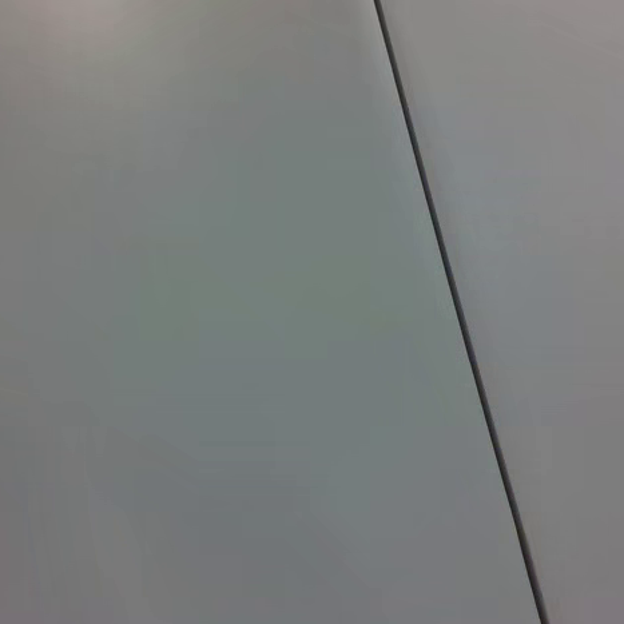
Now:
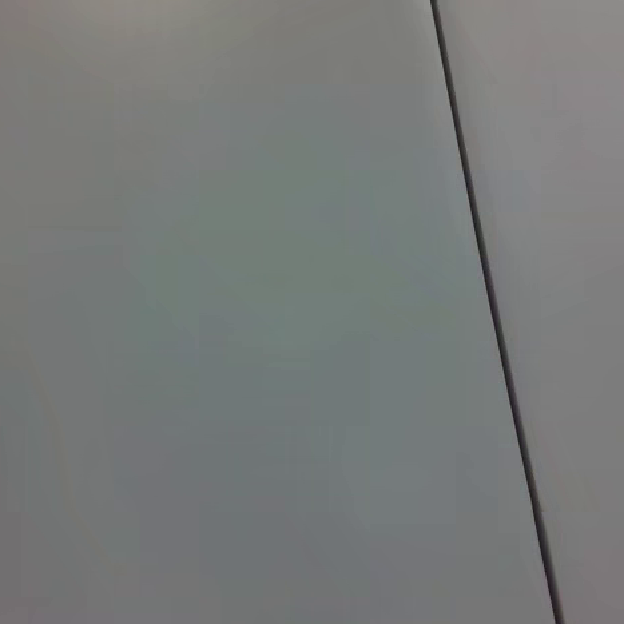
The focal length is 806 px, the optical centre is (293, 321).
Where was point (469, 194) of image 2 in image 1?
[439, 244]
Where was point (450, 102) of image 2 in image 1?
[416, 160]
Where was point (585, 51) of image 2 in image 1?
[535, 107]
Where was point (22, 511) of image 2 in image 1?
[46, 566]
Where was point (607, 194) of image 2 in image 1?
[563, 237]
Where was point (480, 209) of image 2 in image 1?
[449, 257]
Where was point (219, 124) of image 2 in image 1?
[206, 193]
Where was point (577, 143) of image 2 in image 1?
[533, 192]
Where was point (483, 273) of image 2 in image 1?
[456, 316]
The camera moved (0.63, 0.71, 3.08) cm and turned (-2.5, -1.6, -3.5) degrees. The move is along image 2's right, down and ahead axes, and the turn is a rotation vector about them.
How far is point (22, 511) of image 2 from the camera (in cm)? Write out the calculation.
Same point in image 1: (46, 566)
Lens distortion: small
With the camera's turn undone = (46, 566) rotated by (2.5, 1.6, 3.5) degrees = (60, 512)
Shift in x = 60 - 22 = 38 px
Pixels from centre = 60 - 293 = -233 px
Depth = (focal length * move right - pixels from centre * move ahead) / shift = (806 * 0.63 - (-233) * 3.08) / 38 = (507.78 - (-717.64)) / 38 = 1225.42 / 38 = 32.2 cm
